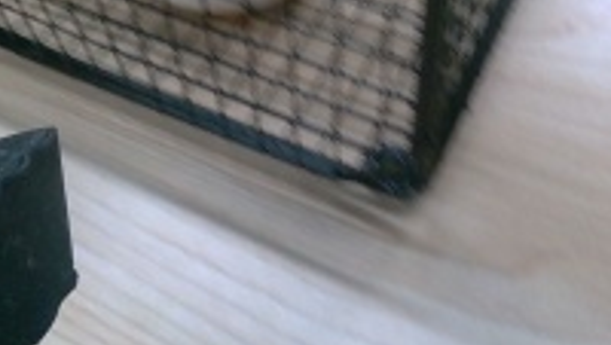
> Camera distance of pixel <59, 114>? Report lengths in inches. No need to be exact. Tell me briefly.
Seen from the camera, pixel <59, 114> lies at a depth of 9 in.
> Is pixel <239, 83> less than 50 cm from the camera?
yes
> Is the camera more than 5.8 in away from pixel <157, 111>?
yes
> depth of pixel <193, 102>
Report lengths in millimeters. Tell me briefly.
Pixel <193, 102> is at a depth of 237 mm.
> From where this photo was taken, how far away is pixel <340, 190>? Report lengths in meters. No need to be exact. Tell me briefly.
In this image, the depth of pixel <340, 190> is roughly 0.22 m.
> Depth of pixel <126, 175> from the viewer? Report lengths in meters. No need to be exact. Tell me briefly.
The range from the camera to pixel <126, 175> is 0.22 m.
